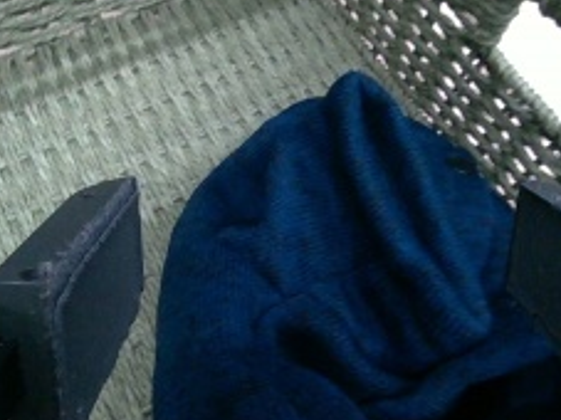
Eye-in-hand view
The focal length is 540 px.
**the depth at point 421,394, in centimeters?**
around 15.5 centimeters

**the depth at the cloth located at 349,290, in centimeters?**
around 16.9 centimeters

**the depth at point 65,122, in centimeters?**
around 25.6 centimeters

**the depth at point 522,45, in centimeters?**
around 29.1 centimeters

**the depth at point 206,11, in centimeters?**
around 28.7 centimeters

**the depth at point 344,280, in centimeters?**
around 17.0 centimeters

